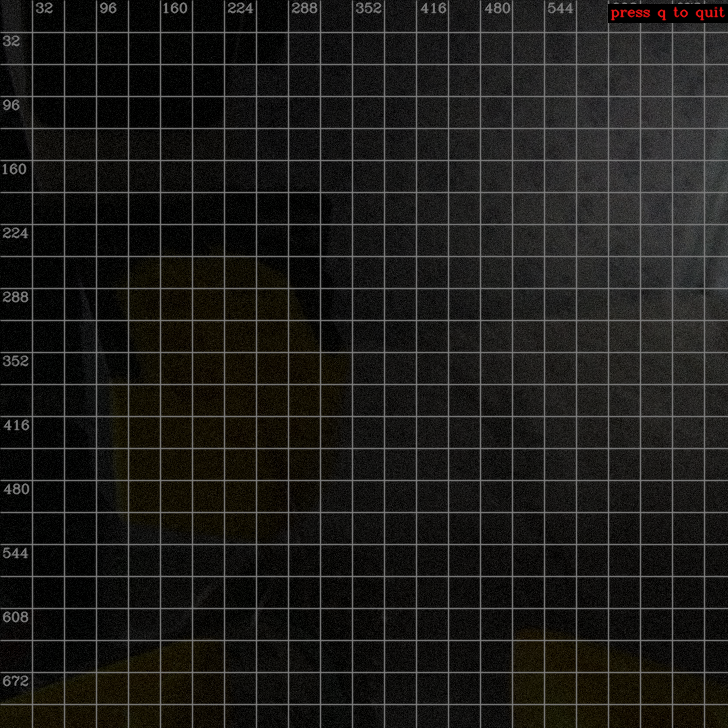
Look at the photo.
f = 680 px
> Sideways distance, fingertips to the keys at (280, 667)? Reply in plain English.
The lateral offset of the keys at (280, 667) from the gripper fingertips is 1.7 cm left.
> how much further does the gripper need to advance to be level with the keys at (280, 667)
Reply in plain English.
Along where the gripper points, the separation between its tips and the keys at (280, 667) is 3.0 cm.
